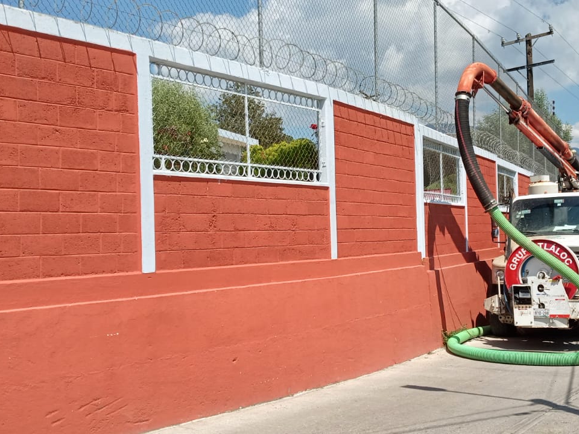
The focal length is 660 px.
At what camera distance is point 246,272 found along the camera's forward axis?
6.92m

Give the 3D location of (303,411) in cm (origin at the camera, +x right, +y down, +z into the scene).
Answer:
(14, 193, 653)

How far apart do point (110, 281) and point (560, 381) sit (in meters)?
5.28

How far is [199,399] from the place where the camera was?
621 centimetres

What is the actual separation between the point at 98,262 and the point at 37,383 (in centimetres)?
109

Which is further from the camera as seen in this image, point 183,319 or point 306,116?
point 306,116

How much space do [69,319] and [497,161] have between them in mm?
11771

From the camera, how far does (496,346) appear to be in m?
10.3

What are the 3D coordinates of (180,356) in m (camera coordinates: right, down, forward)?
(-0.98, 1.27, 6.09)

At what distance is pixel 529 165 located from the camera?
18.4m

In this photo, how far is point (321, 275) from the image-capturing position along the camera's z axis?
7909 mm

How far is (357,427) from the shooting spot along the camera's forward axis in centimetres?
584

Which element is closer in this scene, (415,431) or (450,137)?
(415,431)

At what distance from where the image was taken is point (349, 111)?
28.7ft

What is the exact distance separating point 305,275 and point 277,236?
0.63 meters

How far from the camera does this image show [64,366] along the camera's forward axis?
5326 millimetres

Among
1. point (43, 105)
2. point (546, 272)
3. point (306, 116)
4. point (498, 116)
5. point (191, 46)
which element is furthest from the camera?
point (498, 116)

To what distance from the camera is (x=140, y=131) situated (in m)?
6.08

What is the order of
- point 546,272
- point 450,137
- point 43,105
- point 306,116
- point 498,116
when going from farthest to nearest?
point 498,116
point 450,137
point 546,272
point 306,116
point 43,105

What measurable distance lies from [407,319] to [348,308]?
159cm

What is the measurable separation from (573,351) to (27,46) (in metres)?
7.81

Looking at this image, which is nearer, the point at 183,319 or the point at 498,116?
the point at 183,319

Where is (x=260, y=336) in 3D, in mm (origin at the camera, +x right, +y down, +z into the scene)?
(-296, 1232, 6854)
